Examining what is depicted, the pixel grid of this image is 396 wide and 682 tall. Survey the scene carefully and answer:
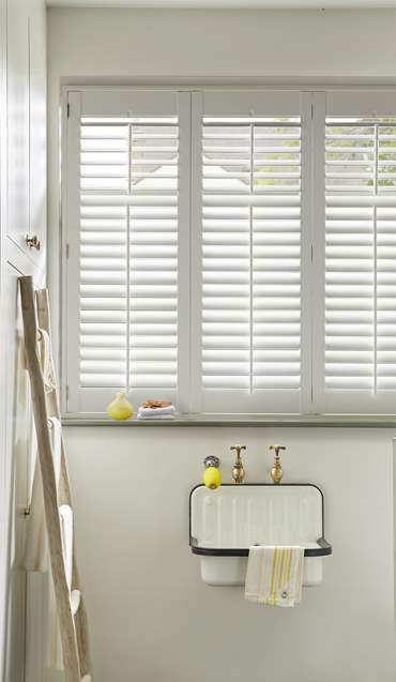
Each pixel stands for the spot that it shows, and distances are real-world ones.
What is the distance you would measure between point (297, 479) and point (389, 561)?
46 cm

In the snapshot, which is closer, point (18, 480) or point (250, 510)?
point (18, 480)

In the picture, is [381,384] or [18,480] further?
[381,384]

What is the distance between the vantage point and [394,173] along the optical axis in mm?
2992

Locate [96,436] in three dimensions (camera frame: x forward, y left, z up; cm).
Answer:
(292, 38, -36)

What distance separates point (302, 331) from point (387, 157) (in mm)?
748

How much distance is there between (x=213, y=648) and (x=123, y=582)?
0.41 m

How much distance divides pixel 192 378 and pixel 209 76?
3.79 feet

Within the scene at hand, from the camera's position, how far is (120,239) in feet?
9.75

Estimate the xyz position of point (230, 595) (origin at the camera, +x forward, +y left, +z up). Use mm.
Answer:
(2902, -121, -947)

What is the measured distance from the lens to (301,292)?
117 inches

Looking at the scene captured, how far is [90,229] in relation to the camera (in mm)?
2963

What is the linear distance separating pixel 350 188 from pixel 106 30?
3.65 feet

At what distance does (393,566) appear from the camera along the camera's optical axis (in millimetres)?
2930

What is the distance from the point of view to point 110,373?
2969mm

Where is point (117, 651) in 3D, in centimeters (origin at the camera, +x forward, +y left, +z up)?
(289, 30, -115)

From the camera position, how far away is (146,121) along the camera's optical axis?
2990 millimetres

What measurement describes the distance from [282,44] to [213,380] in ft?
4.31

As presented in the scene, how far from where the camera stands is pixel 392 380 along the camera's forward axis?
2992mm

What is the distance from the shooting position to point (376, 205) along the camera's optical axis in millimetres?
2986
